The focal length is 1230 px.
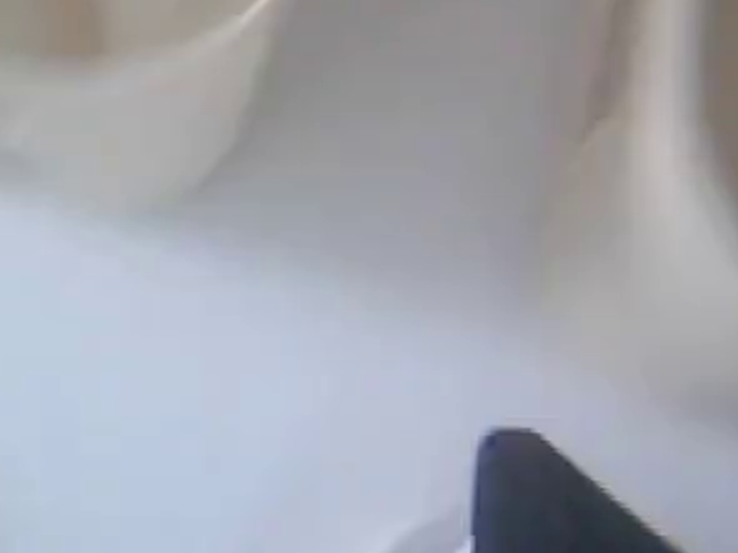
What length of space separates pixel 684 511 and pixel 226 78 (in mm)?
180

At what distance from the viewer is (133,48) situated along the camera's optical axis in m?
0.39

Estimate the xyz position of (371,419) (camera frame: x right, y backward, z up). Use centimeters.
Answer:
(0.0, -36.4, -4.2)

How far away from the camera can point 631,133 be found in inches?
13.45

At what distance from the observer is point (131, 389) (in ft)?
1.17

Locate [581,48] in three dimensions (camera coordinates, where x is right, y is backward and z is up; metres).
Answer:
(0.068, -0.411, 0.074)

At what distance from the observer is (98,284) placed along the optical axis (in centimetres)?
36.3

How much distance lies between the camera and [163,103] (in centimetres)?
35.3

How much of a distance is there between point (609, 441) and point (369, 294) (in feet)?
0.27

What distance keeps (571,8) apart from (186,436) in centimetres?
18.9

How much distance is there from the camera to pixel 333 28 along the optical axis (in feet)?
1.31

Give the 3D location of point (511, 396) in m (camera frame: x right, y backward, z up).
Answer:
(0.041, -0.373, -0.035)

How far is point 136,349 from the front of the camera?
14.16 inches

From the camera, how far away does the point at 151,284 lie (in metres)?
0.37

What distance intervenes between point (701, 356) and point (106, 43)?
20.3 cm

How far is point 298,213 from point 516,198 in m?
0.07

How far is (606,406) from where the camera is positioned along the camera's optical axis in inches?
14.80

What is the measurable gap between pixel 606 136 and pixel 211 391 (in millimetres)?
139
